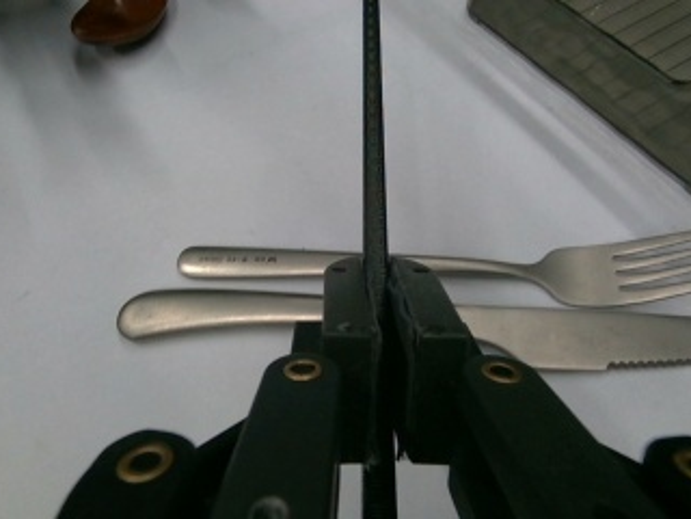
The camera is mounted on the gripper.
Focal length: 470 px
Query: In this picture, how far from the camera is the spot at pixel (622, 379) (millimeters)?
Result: Approximately 149 mm
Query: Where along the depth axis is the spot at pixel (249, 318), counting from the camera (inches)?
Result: Approximately 6.3 in
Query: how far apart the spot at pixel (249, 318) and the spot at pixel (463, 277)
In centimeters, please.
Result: Approximately 7.6 cm
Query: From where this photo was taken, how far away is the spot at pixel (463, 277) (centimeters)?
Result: Approximately 16.7 cm
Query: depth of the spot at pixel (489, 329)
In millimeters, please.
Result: Approximately 155 mm
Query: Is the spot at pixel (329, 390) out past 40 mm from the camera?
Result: Yes
